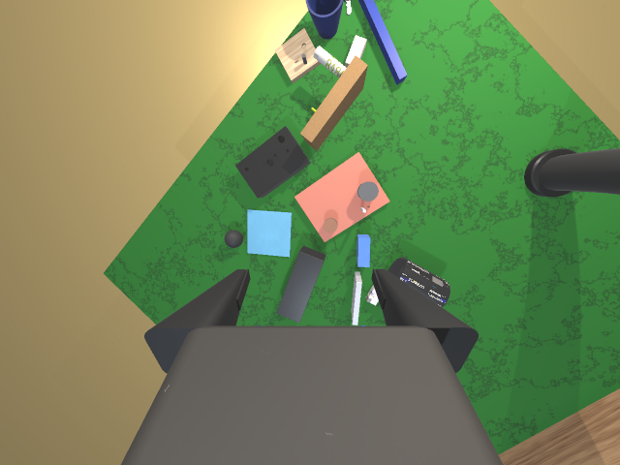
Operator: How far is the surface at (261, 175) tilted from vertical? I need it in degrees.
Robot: 90
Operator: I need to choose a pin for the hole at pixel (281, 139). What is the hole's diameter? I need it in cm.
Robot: 1.5
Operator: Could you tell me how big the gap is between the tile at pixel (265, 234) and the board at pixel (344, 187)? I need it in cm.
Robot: 2.8
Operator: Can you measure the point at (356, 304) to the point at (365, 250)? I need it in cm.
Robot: 11.7
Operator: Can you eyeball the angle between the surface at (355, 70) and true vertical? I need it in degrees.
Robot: 89
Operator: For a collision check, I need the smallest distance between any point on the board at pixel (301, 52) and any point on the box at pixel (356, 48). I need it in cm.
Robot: 5.0
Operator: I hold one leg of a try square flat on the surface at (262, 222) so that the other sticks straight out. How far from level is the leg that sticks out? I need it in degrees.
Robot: 90
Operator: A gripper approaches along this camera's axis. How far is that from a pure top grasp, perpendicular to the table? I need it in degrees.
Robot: 13
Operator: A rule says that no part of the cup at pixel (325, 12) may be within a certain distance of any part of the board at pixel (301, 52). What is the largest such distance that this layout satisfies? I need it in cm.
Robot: 1.8
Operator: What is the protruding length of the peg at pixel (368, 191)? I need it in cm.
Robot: 3.8
